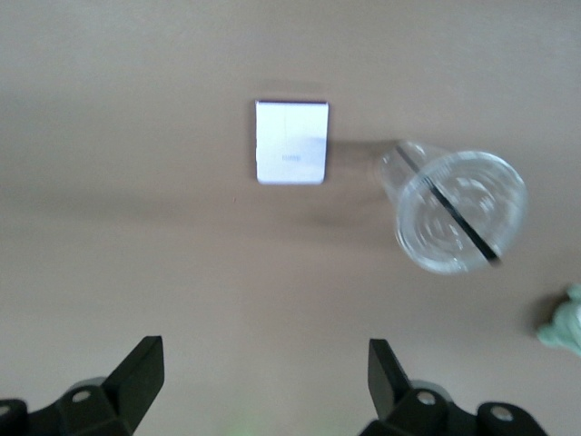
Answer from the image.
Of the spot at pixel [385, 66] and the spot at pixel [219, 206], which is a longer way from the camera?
The spot at pixel [219, 206]
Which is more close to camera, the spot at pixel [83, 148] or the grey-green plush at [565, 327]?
The spot at pixel [83, 148]
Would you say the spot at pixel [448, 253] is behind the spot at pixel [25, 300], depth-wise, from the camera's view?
No
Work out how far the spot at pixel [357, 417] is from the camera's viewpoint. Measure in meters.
0.568 m
